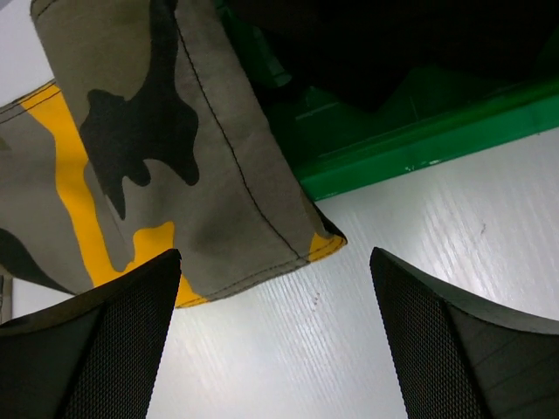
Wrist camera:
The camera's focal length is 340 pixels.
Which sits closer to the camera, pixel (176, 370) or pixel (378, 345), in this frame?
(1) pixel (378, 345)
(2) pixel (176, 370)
1
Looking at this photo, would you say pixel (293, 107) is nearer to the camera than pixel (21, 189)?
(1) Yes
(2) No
1
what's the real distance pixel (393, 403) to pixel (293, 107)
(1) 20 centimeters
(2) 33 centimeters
1
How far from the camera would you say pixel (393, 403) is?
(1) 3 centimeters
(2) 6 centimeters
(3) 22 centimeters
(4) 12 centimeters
3
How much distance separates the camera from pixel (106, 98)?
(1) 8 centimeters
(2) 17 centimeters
2
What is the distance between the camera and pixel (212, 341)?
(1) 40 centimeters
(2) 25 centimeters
2
